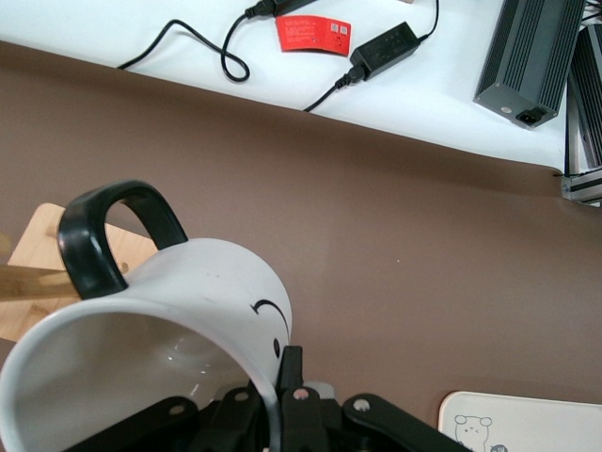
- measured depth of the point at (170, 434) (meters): 0.103
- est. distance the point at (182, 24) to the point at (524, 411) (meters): 0.761
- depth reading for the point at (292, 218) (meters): 0.510
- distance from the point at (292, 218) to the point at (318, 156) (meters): 0.101
